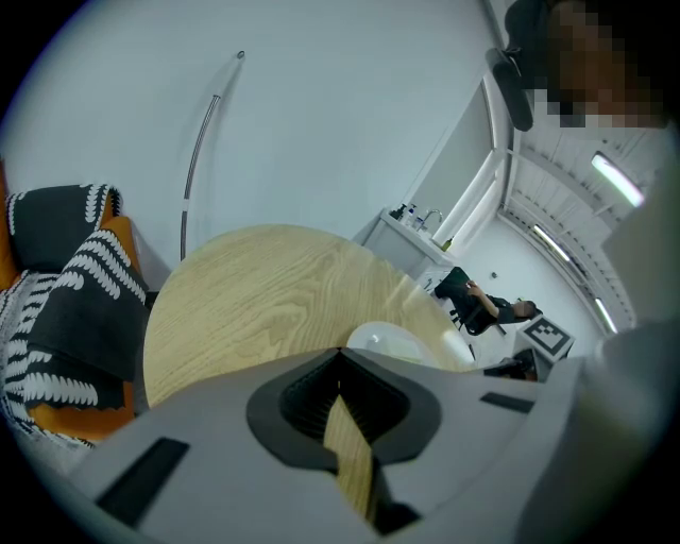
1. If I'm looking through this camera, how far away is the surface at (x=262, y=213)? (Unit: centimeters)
63.4
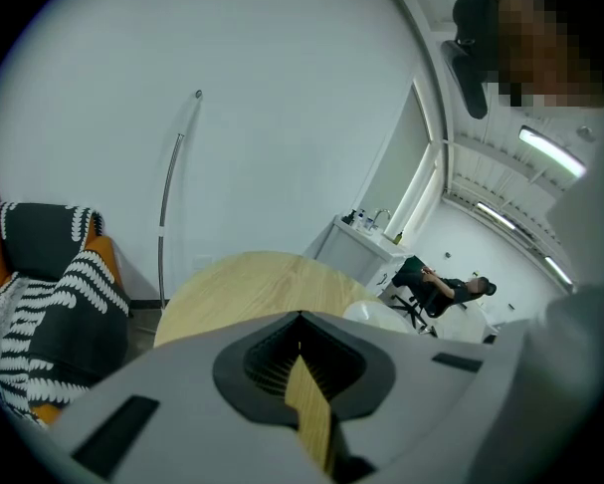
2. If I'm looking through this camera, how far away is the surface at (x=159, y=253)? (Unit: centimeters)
45.1
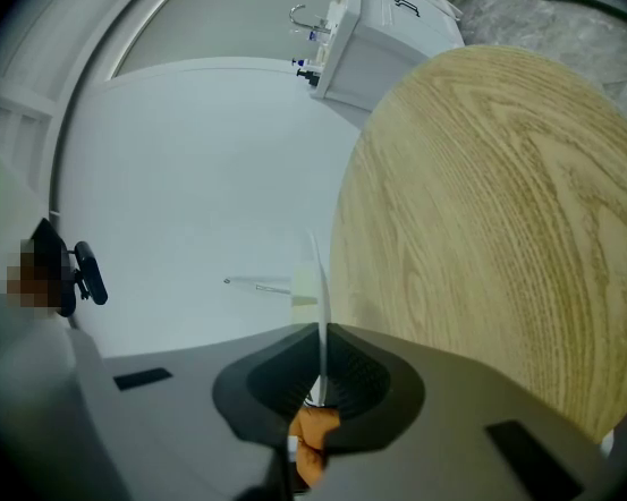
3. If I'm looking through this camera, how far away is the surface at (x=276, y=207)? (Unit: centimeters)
79.8
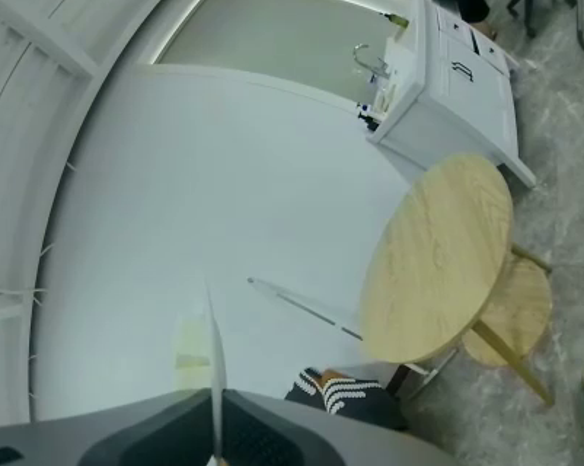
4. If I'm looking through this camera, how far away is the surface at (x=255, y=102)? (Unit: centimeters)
128.1
